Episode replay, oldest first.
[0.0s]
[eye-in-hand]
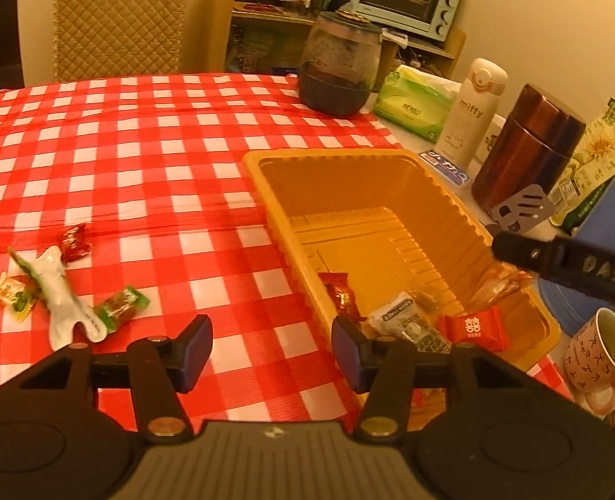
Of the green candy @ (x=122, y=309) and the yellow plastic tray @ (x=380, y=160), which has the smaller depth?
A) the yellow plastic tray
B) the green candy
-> B
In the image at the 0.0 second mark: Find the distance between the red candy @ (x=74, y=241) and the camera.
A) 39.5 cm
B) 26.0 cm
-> B
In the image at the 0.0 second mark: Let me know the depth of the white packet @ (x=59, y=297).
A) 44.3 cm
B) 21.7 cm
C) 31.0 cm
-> B
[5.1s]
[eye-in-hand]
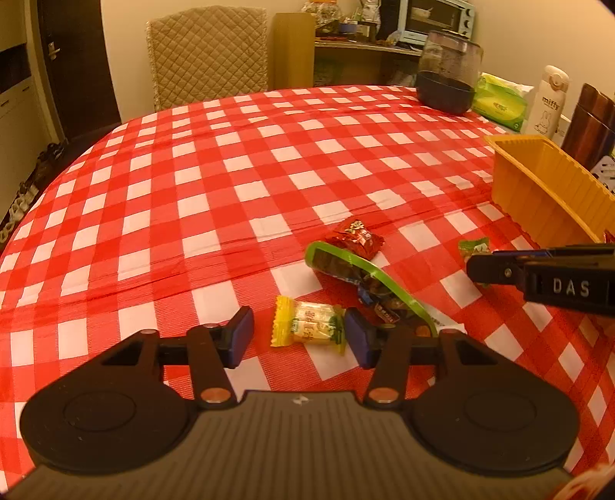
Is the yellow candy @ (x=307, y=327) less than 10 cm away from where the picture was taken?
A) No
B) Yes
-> A
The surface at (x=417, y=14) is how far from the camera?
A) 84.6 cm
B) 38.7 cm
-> A
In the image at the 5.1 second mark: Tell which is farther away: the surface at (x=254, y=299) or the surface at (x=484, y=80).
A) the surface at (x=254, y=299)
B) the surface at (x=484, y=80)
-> B
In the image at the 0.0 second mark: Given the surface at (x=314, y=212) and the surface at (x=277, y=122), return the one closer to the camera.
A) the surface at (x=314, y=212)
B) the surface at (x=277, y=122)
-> A
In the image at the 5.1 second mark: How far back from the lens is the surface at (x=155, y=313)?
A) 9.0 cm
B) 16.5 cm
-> B
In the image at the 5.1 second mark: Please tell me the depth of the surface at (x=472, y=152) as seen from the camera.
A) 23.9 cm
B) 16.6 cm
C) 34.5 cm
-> C
